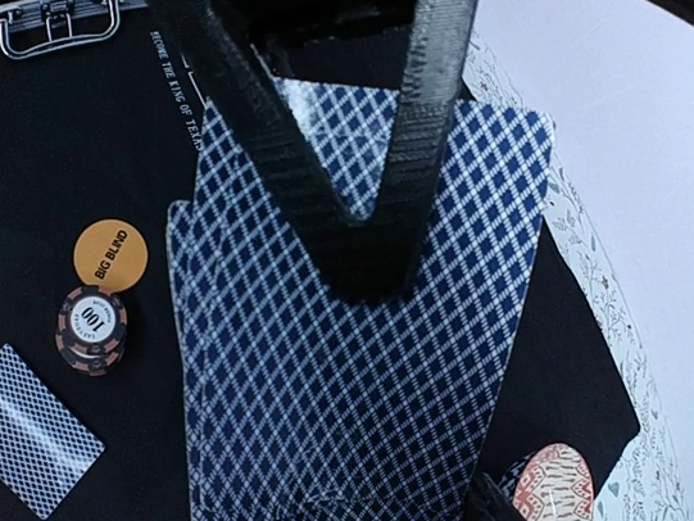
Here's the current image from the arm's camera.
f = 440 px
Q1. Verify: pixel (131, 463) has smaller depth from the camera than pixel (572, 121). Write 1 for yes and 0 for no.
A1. 1

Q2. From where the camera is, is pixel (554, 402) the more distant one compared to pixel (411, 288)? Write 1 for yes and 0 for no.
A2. 1

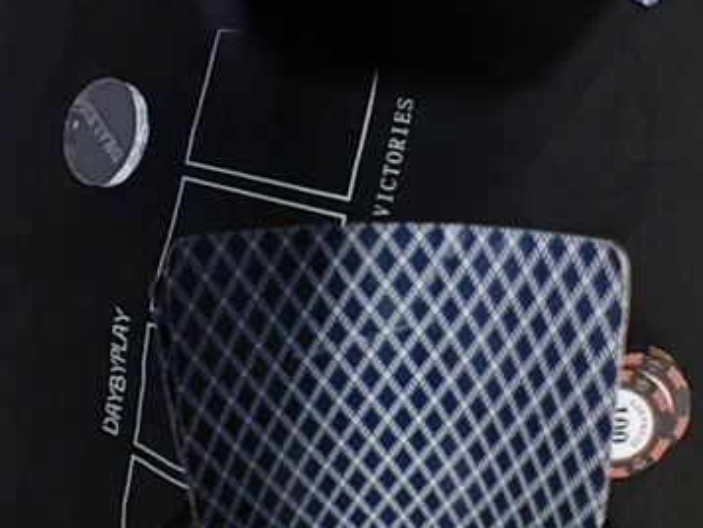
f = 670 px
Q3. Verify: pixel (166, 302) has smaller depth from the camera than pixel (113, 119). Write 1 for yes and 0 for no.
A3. 1

